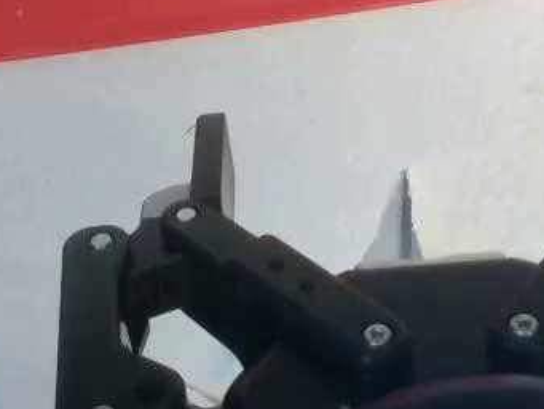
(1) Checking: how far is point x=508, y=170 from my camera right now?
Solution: I'd say 70.2 cm.
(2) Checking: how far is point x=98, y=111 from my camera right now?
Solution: I'd say 66.2 cm.
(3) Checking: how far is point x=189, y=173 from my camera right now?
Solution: I'd say 70.2 cm.
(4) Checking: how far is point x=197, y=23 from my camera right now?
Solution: I'd say 60.9 cm.
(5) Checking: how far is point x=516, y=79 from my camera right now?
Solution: I'd say 64.6 cm.
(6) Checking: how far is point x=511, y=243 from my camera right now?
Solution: I'd say 75.7 cm.
